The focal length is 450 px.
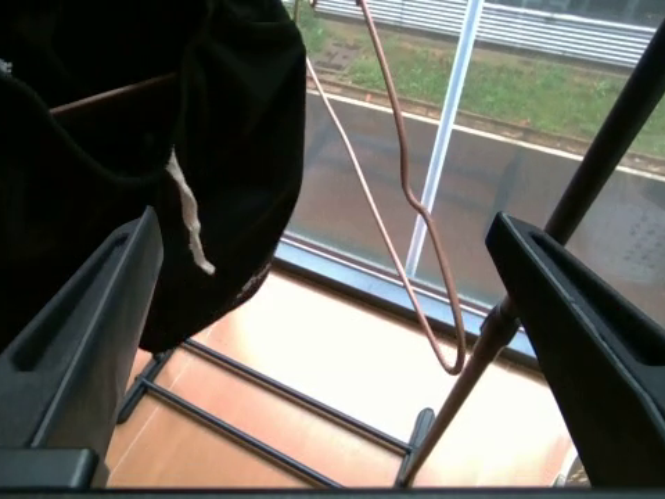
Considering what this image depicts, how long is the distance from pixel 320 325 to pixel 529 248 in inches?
49.45

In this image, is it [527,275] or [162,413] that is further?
[162,413]

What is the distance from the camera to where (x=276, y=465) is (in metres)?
1.150

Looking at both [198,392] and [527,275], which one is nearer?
[527,275]

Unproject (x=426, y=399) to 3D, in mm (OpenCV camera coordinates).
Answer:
(258, 419, 1273)

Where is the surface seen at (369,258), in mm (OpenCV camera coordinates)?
(115, 29, 1468)

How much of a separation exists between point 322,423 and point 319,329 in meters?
0.288

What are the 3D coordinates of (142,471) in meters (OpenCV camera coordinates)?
(-0.496, 0.581, 1.122)

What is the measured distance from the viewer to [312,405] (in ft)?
4.090

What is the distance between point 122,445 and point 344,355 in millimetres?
663

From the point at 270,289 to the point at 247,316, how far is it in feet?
0.412

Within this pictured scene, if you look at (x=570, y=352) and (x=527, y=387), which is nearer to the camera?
(x=570, y=352)

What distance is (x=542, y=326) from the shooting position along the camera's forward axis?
0.544 ft

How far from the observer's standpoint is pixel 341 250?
4.906ft

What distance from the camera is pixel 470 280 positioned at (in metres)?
1.337

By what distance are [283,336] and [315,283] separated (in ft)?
0.738

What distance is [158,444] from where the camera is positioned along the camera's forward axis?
116.3 centimetres

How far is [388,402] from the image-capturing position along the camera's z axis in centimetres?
126.6

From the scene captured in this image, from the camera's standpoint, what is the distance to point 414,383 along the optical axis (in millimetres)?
1304

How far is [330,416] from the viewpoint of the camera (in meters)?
1.232

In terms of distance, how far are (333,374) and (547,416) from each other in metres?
0.588
